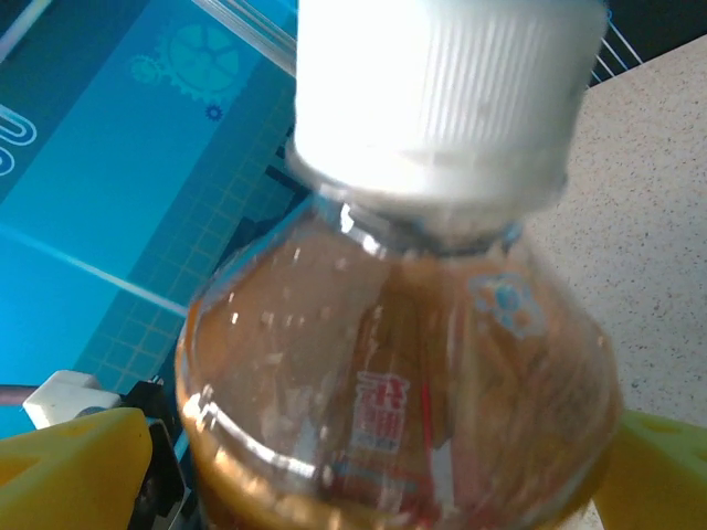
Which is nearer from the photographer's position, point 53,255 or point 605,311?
point 605,311

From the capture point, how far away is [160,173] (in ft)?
2.325

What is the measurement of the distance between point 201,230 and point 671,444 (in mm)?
736

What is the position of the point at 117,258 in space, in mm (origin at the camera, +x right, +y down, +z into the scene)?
(-371, -17, 671)

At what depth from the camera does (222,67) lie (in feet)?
2.511

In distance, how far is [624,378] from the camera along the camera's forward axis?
374mm

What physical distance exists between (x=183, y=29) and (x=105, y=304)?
1.588 feet

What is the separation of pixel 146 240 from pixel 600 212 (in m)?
0.647

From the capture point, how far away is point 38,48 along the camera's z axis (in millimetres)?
644

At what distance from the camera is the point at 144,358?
67.6cm

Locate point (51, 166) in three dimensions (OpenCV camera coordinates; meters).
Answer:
(-0.455, -0.155, 0.641)

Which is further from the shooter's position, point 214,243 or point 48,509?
point 214,243

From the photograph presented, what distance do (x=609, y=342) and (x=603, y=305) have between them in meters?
0.042

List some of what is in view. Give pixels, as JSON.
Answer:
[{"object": "red-labelled bottle", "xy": [387, 375]}]

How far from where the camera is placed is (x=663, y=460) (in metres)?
0.069

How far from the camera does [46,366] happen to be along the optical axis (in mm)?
617

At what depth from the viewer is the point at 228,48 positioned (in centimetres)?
77.2

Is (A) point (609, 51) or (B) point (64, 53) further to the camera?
(B) point (64, 53)
